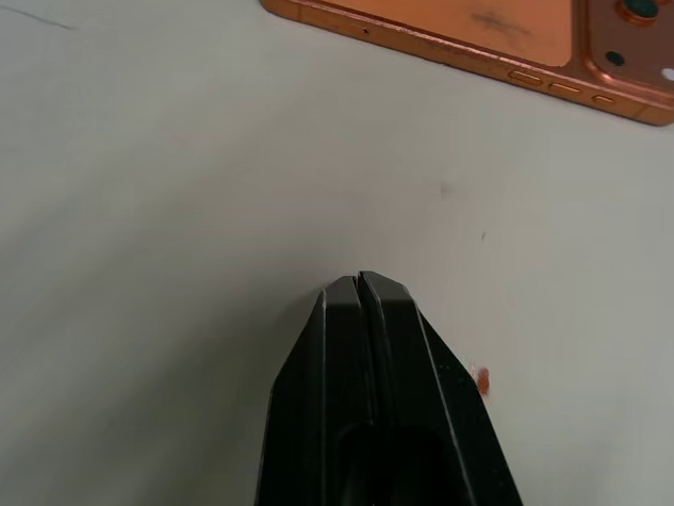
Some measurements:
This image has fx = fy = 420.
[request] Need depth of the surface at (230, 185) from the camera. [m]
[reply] 0.110 meters.
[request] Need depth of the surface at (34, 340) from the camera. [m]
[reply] 0.090 meters.
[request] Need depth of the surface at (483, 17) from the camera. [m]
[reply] 0.139 meters.
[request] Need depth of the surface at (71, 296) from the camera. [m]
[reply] 0.094 meters.
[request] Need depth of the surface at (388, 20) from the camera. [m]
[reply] 0.131 meters.
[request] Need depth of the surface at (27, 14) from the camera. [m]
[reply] 0.125 meters.
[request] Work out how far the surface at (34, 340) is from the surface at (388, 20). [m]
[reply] Best guess: 0.130 meters.
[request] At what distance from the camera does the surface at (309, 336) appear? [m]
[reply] Looks like 0.071 meters.
